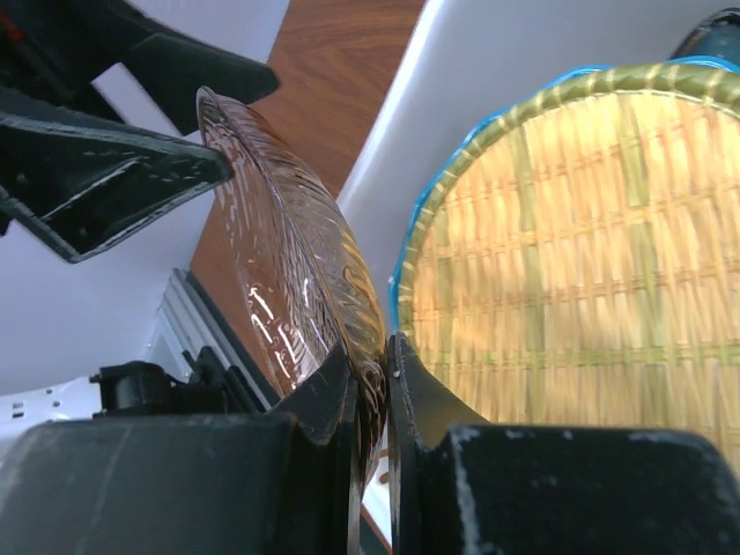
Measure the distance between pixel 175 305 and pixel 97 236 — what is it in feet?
1.85

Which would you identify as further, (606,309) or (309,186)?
(606,309)

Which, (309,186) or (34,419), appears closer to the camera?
(309,186)

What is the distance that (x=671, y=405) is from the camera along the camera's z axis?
15.4 cm

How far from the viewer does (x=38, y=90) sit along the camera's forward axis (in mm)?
219

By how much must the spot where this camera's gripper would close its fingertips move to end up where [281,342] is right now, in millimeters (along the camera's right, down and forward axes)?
(-38, 6, 36)

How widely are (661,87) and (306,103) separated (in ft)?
1.53

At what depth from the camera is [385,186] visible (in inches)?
10.08

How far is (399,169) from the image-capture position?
0.26 m

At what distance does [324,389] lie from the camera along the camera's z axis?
9.3 cm

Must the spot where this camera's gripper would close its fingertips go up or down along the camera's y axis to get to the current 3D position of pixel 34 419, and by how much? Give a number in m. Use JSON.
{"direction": "down", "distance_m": 0.107}

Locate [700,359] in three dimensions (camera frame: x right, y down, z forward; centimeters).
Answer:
(10.7, 2.5, 15.0)

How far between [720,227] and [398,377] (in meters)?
0.13

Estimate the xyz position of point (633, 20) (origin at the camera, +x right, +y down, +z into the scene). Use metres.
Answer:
(0.123, -0.128, 0.218)

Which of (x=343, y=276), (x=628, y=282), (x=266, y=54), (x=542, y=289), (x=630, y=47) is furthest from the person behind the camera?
(x=266, y=54)

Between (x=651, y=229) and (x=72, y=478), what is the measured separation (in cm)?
18.8

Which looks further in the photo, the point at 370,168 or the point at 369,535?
the point at 369,535

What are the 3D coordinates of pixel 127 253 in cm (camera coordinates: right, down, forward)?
(-39.0, -4.8, 70.0)

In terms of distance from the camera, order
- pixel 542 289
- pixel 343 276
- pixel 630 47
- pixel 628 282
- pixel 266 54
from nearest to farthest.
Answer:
pixel 343 276
pixel 628 282
pixel 542 289
pixel 630 47
pixel 266 54

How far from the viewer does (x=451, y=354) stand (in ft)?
0.72

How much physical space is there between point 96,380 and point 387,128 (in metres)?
0.41

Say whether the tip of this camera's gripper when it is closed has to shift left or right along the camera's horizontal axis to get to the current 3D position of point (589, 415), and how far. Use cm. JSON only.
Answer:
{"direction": "right", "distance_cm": 8.2}

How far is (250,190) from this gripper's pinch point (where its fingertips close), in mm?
74

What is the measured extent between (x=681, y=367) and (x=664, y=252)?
0.04m

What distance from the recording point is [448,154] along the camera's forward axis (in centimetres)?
26.3

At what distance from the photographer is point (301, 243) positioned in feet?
0.45

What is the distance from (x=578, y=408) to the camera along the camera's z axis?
0.18m
